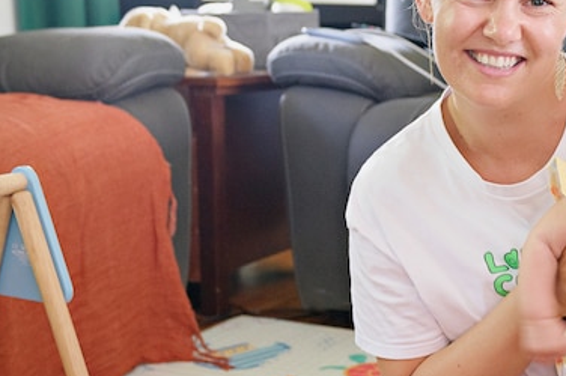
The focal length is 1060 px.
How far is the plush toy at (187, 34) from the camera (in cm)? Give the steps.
Endpoints: (120, 26), (253, 53)
True size: about 32.8 cm
Size in the image = sqrt((253 - 120)^2 + (53 - 26)^2) = 136 px
Distance from the camera = focal length * true size / size in the image = 1060 * 32.8 / 136 = 255.6 cm
